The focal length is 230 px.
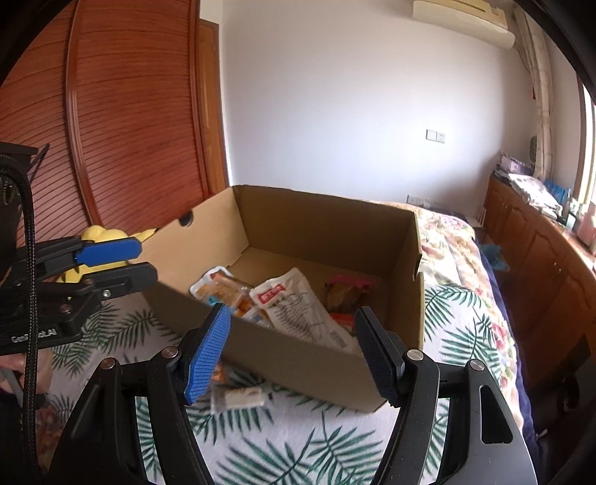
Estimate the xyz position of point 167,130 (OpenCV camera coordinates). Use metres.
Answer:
(-0.590, -0.553, 0.869)

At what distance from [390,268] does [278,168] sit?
193.6 cm

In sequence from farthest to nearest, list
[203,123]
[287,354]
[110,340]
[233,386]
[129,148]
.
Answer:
[203,123] → [129,148] → [110,340] → [233,386] → [287,354]

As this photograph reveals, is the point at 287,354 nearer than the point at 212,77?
Yes

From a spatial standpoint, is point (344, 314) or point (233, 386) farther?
point (344, 314)

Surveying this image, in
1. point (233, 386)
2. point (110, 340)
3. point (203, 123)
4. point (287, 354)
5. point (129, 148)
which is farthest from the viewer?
point (203, 123)

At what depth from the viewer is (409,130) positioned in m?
1.482

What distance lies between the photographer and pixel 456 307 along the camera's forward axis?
0.926 ft

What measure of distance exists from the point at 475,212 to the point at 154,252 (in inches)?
90.00

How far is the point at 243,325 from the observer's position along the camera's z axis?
0.154 metres

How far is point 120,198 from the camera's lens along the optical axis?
0.727 m

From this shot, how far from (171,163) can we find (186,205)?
0.243m

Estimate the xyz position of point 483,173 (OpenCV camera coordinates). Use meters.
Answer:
(1.630, -0.629, 1.368)

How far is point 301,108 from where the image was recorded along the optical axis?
5.554 feet

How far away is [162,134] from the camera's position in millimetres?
852

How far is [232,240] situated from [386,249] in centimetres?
25.5

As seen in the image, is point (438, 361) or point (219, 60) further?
point (219, 60)

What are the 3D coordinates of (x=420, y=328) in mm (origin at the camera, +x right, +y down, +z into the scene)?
(89, 56, 134)

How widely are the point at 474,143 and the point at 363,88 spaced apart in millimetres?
1024

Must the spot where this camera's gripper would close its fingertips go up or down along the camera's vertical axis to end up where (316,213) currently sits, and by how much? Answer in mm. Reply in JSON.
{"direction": "up", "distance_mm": 87}

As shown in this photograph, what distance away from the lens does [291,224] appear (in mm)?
373

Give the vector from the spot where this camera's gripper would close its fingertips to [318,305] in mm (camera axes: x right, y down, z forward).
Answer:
(32, 34, 145)

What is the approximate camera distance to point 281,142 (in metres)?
1.933

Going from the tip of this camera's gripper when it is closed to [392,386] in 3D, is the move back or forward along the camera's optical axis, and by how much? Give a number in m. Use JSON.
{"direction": "back", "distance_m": 0.064}

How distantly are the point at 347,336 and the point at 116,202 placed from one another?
94.4cm

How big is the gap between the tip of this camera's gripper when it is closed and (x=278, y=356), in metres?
0.060

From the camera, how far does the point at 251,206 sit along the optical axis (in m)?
0.389
